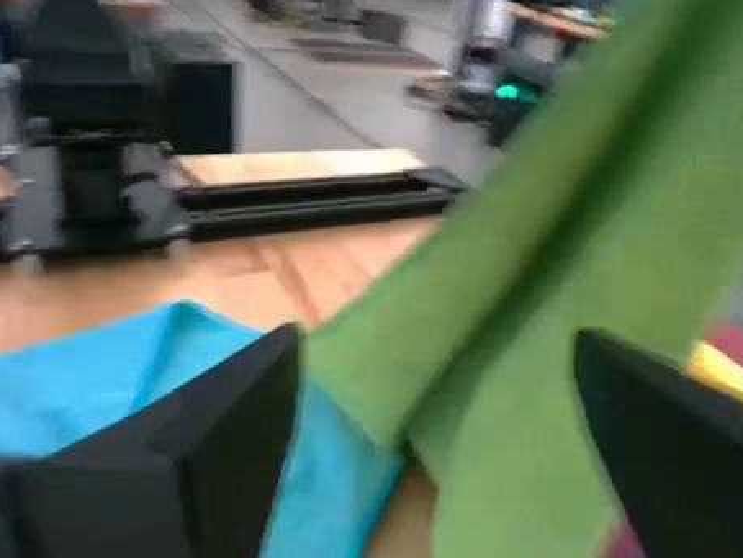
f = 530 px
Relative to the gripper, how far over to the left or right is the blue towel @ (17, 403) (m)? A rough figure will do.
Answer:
It's 0.21m to the left.
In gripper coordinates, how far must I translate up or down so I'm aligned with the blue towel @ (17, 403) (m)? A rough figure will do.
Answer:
Go 0.11m down.
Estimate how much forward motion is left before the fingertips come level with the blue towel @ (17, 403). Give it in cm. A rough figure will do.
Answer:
Approx. 14cm.
